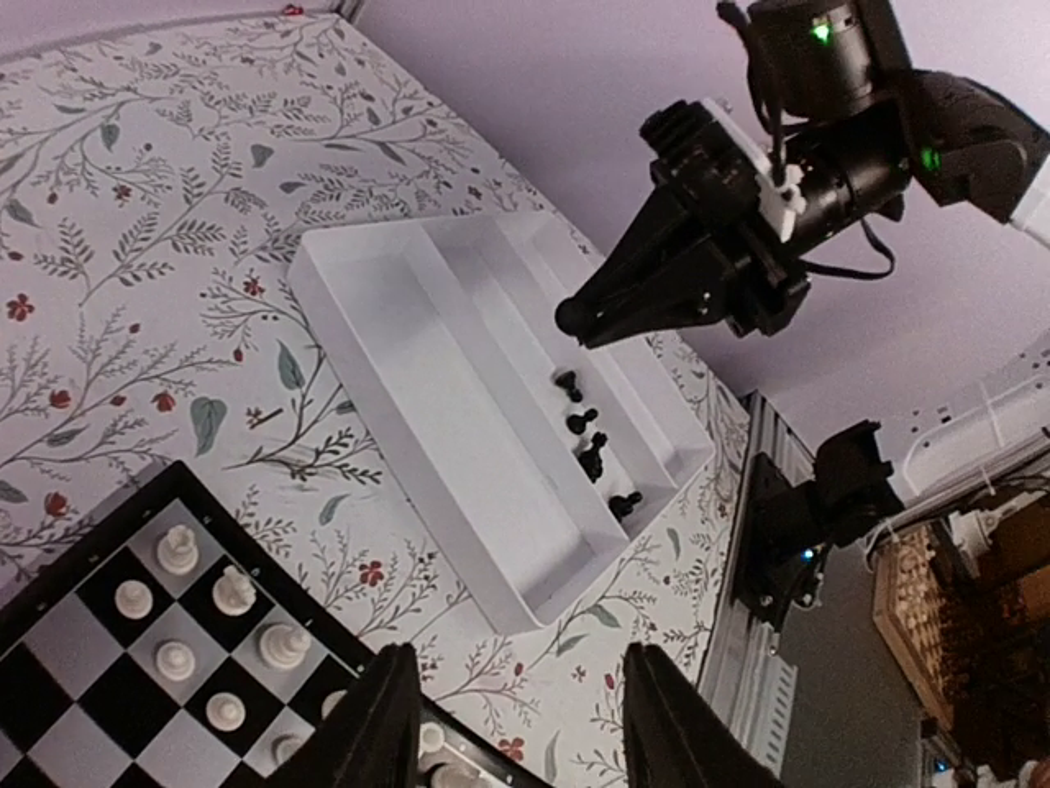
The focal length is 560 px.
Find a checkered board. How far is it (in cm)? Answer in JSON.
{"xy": [92, 718], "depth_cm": 14.3}
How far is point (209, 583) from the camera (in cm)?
20.1
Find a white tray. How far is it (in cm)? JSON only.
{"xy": [432, 311], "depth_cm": 38.9}
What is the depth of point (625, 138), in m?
0.569
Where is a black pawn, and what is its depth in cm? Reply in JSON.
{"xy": [578, 422], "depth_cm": 41.4}
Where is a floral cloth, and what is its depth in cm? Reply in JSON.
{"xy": [173, 160], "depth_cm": 31.3}
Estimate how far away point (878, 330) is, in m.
0.567
